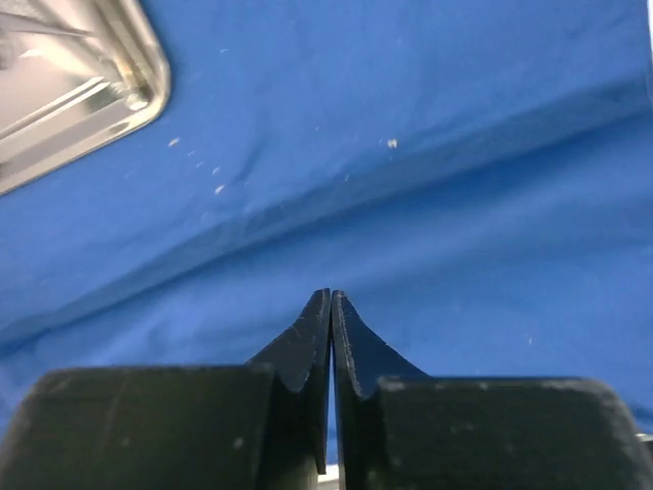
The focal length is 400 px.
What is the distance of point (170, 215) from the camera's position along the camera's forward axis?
31.2cm

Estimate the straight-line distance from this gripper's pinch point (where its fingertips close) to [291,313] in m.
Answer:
0.190

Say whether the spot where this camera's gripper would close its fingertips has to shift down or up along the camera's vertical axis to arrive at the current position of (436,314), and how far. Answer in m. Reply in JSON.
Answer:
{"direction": "down", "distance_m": 0.032}

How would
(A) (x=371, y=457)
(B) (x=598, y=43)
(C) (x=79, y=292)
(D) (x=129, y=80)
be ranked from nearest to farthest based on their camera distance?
(A) (x=371, y=457) < (B) (x=598, y=43) < (D) (x=129, y=80) < (C) (x=79, y=292)

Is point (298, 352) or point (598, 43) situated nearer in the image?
point (298, 352)

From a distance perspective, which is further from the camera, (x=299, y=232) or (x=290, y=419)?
(x=299, y=232)

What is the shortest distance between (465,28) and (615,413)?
25.0 cm

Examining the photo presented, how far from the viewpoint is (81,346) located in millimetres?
387

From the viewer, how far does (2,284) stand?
367 mm

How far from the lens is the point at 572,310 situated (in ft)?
0.975

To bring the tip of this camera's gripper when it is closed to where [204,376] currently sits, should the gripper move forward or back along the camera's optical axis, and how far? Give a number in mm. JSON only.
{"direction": "back", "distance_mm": 115}

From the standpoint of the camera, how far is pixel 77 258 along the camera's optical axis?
0.343 meters

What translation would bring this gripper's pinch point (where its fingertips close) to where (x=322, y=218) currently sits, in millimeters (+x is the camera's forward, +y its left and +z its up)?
(143, 7, 41)

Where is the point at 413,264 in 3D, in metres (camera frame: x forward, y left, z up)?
(0.297, -0.058, -0.010)

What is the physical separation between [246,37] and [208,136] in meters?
0.070

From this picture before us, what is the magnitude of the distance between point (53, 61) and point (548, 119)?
0.325m

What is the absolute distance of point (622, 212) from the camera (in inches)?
10.29

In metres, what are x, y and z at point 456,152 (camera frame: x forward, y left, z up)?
(0.259, -0.079, 0.064)

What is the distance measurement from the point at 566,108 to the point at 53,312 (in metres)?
0.449

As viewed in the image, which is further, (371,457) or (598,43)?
(598,43)

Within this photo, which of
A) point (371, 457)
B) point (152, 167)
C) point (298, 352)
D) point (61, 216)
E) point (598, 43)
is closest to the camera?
point (371, 457)

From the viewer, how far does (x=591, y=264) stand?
281mm

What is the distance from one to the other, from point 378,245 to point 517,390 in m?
0.261

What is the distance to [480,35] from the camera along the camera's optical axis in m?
0.232

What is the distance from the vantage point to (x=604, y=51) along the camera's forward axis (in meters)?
0.226

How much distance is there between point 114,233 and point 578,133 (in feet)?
1.132

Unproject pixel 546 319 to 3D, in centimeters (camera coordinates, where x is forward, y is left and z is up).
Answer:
(30.3, -16.1, -5.1)
